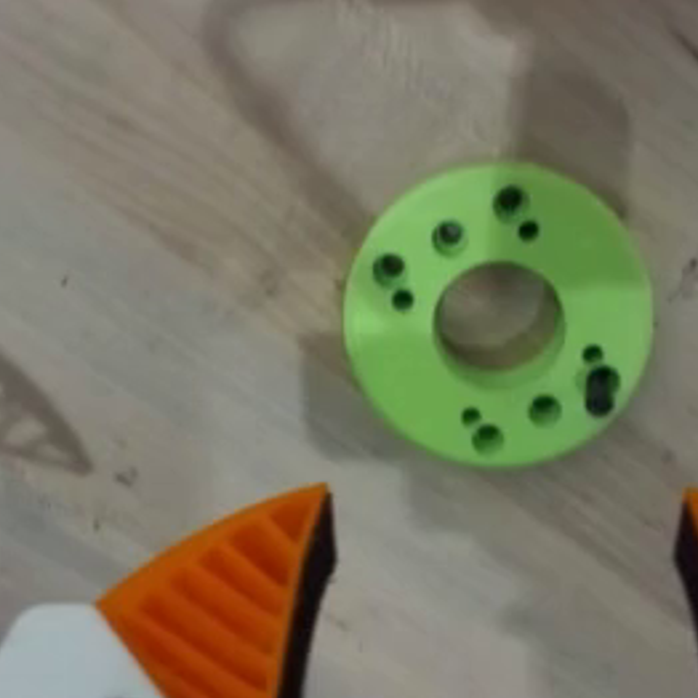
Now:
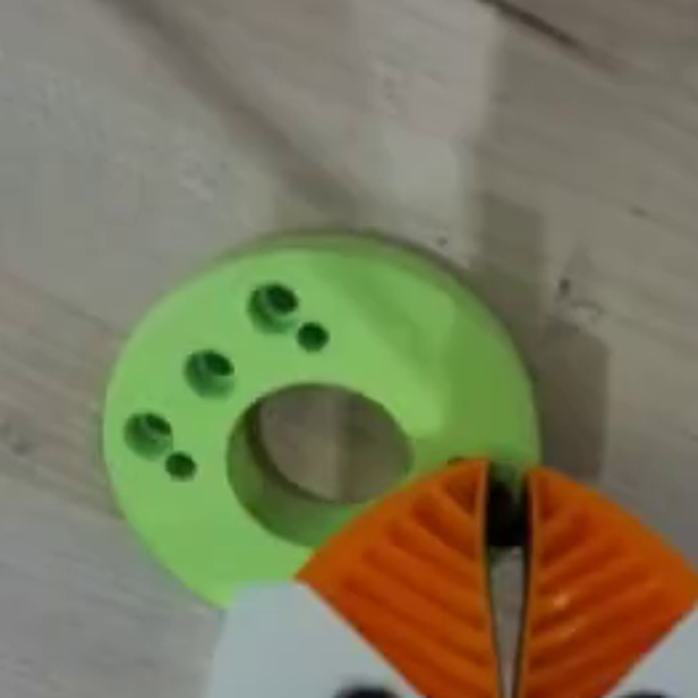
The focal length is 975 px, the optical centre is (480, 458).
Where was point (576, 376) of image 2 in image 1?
[682, 329]
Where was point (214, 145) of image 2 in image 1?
[491, 109]
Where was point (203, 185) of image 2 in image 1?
[474, 134]
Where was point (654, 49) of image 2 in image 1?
out of view
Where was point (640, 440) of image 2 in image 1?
out of view
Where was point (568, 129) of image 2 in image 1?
out of view
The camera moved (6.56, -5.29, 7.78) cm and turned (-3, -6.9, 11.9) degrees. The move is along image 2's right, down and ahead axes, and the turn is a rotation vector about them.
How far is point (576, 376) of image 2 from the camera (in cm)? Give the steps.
Match in image 1: (682, 329)
Lens distortion: small
Without the rotation = (682, 329) rotated by (3, 6.9, -11.9) degrees = (772, 219)
Shift in x = 772 − 576 = 196 px
Pixels from centre = 772 − 480 = 292 px
Depth = (focal length × move right − pixels from centre × move ahead) / shift = (975 × 6.56 − 292 × 7.78) / 196 = (6396 − 2271.76) / 196 = 4124.24 / 196 = 21.0 cm
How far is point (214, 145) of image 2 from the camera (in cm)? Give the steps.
Match in image 1: (491, 109)
Lens distortion: small
Without the rotation = (491, 109) rotated by (3, 6.9, -11.9) degrees = (530, 42)
Shift in x = 530 − 214 = 316 px
Pixels from centre = 530 − 480 = 50 px
Depth = (focal length × move right − pixels from centre × move ahead) / shift = (975 × 6.56 − 50 × 7.78) / 316 = (6396 − 389) / 316 = 6007 / 316 = 19.0 cm
